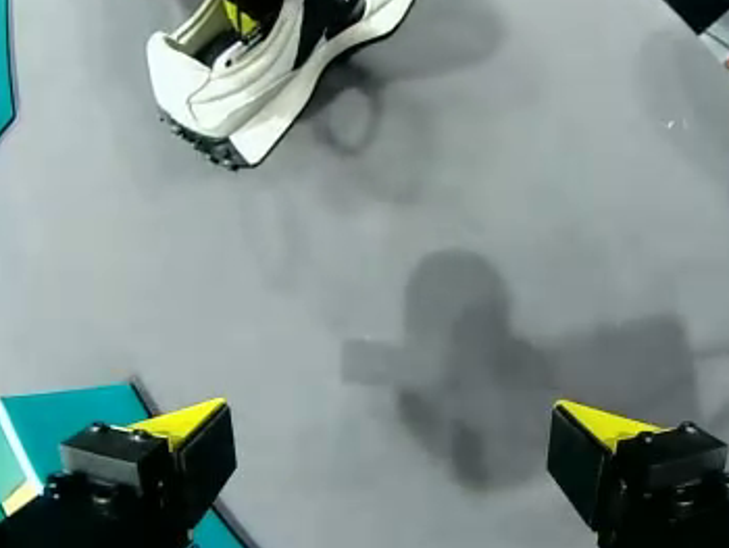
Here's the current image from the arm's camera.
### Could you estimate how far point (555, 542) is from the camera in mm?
around 263 mm

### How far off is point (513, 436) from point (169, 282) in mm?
around 279 mm

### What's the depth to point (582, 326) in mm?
around 282 mm

